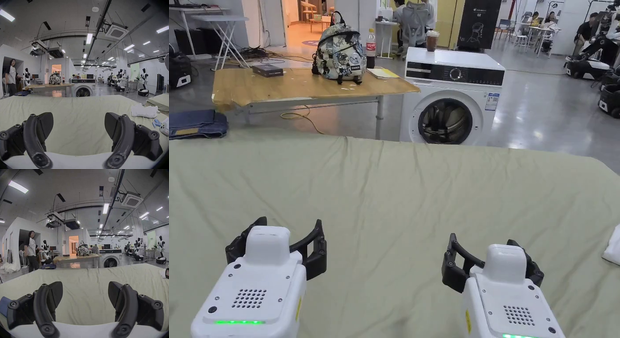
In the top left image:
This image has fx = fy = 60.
[request] Could you tell me how far apart pixel column 84, row 138 and pixel column 85, row 72 really are? I need it in cm. A rough figure will do. Write numbers in words.
[reply] seven hundred ninety-one centimetres
[request] From where this photo was taken, how far away is pixel column 85, row 72? I need it in cm. A rough figure will do. Write numbers in words.
[reply] seven hundred ninety-five centimetres
[request] What's the depth to pixel column 68, row 69? I need it in cm. A rough figure will do. Write numbers in words.
[reply] six hundred twenty-four centimetres
[request] So how far away from us is pixel column 84, row 138 in this picture? I need it in cm. A rough figure will do. Write numbers in words.
[reply] twenty-five centimetres
[request] Seen from the camera, which is farther off, pixel column 73, row 60 or pixel column 51, row 60?
[reply] pixel column 73, row 60
[request] Say the depth of pixel column 103, row 37. I need it in cm. A rough figure will do. Write numbers in words.
[reply] five hundred ten centimetres
[request] Give me the depth of pixel column 48, row 63. I need it in cm. A rough figure will do. Write numbers in words.
[reply] five hundred eighty-three centimetres
